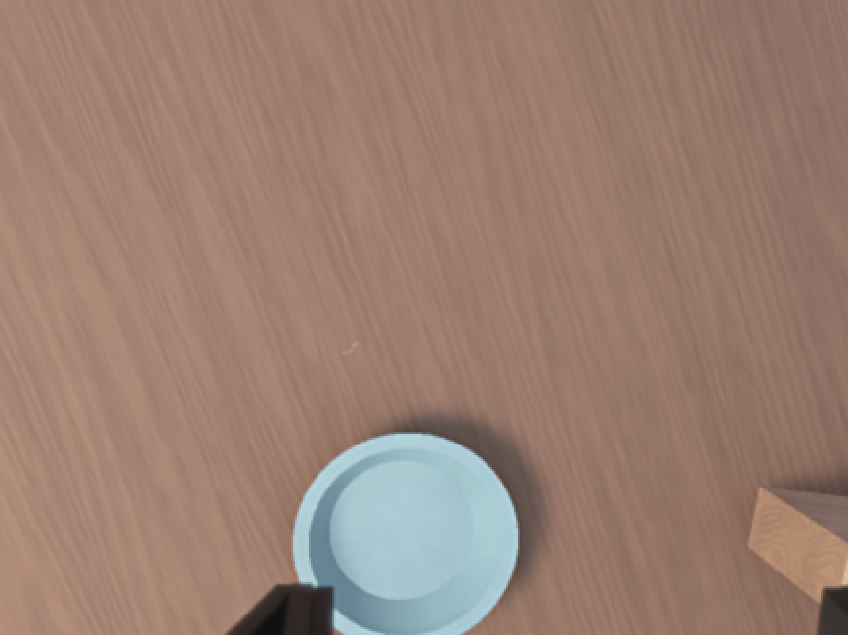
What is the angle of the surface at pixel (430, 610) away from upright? 32 deg
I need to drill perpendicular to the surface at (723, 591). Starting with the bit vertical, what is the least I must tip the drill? 0 deg
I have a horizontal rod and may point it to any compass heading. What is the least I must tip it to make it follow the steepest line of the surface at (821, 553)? 90 deg
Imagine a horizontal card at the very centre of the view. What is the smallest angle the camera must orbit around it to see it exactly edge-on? 79 deg
